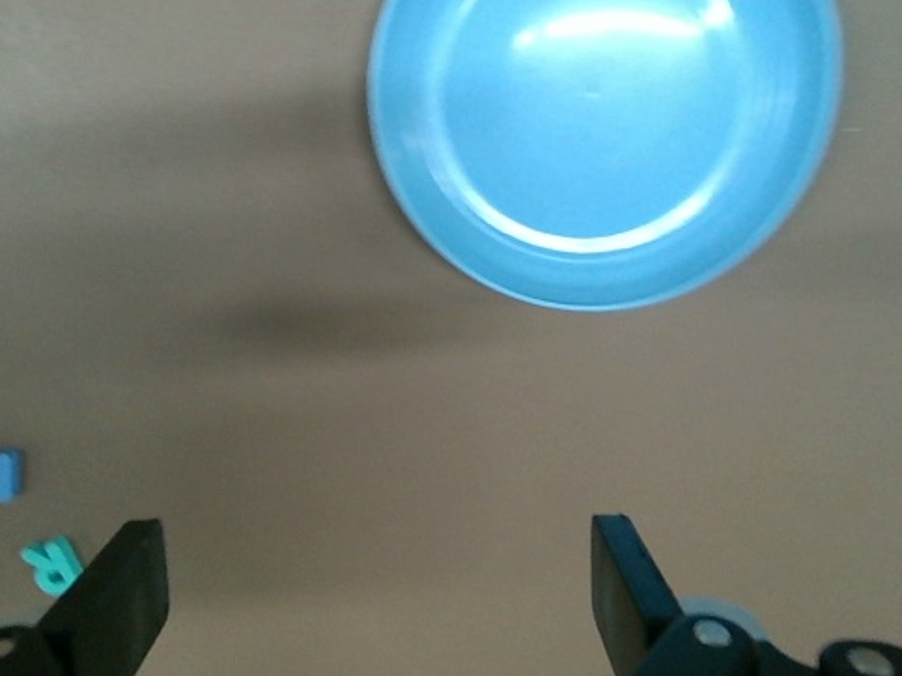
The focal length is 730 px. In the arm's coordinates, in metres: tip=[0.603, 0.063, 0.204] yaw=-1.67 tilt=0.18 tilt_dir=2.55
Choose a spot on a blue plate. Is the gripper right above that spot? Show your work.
Blue plate: at (607, 55)
Where the gripper would land: (436, 272)
Offset right in the image: about 0.078 m
Offset up in the image: about 0.104 m
Image right, in the arm's axes = (cos(yaw), sin(yaw)) = (cos(-1.67), sin(-1.67)) = (-0.099, -0.995)
Image up, in the arm's axes = (-sin(yaw), cos(yaw)) = (0.995, -0.099)
Move = offset right * image right + offset up * image up = 0.078 * (-0.099, -0.995) + 0.104 * (0.995, -0.099) = (0.096, -0.088) m
Goal = tip + move = (0.603, 0.063) + (0.096, -0.088) = (0.699, -0.025) m
Length of the move = sqrt(0.096^2 + (-0.088)^2) = 0.130 m
Lined up (within 0.02 m)? 0.130 >= 0.02, so no
